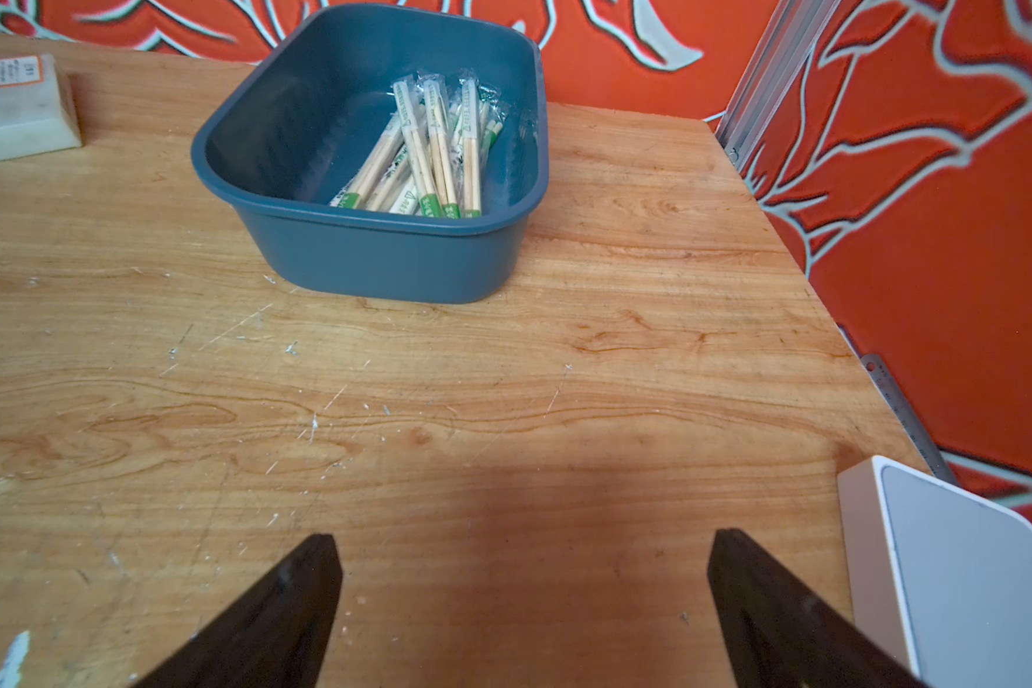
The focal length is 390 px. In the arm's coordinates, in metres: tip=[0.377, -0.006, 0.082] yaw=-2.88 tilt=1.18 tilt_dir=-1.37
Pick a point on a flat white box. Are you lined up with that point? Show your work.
Flat white box: pixel (971, 581)
Where the gripper would land if lowered straight down: (502, 602)
Error right in the picture: about 0.181 m
Error up in the picture: about 0.007 m
Picture right, in the arm's axes = (cos(yaw), sin(yaw)) = (cos(-2.88), sin(-2.88)) = (-0.966, -0.259)
Picture up, in the arm's axes = (-sin(yaw), cos(yaw)) = (0.259, -0.966)
Move = error right * picture right + error up * picture up = 0.181 * (-0.966, -0.259) + 0.007 * (0.259, -0.966) = (-0.173, -0.054) m
New position = tip + move = (0.377, -0.006) + (-0.173, -0.054) = (0.204, -0.060) m
Length of the move = sqrt((-0.173)^2 + (-0.054)^2) = 0.181 m
Lined up (within 0.02 m)? 0.181 >= 0.02, so no
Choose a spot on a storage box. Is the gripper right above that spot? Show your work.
Storage box: pixel (370, 253)
Where the gripper would land if lowered straight down: (502, 602)
Error right in the picture: about -0.073 m
Error up in the picture: about 0.128 m
Picture right, in the arm's axes = (cos(yaw), sin(yaw)) = (cos(-2.88), sin(-2.88)) = (-0.966, -0.259)
Picture up, in the arm's axes = (-sin(yaw), cos(yaw)) = (0.259, -0.966)
Move = error right * picture right + error up * picture up = -0.073 * (-0.966, -0.259) + 0.128 * (0.259, -0.966) = (0.104, -0.105) m
New position = tip + move = (0.377, -0.006) + (0.104, -0.105) = (0.481, -0.111) m
Length of the move = sqrt(0.104^2 + (-0.105)^2) = 0.148 m
Lined up (within 0.02 m)? 0.148 >= 0.02, so no
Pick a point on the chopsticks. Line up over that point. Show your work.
Chopsticks: pixel (421, 157)
Where the gripper would land if lowered straight down: (502, 602)
Error right in the picture: about -0.073 m
Error up in the picture: about 0.253 m
Picture right, in the arm's axes = (cos(yaw), sin(yaw)) = (cos(-2.88), sin(-2.88)) = (-0.966, -0.259)
Picture up, in the arm's axes = (-sin(yaw), cos(yaw)) = (0.259, -0.966)
Move = error right * picture right + error up * picture up = -0.073 * (-0.966, -0.259) + 0.253 * (0.259, -0.966) = (0.136, -0.225) m
New position = tip + move = (0.377, -0.006) + (0.136, -0.225) = (0.513, -0.231) m
Length of the move = sqrt(0.136^2 + (-0.225)^2) = 0.263 m
Already lined up (within 0.02 m)? 0.263 >= 0.02, so no
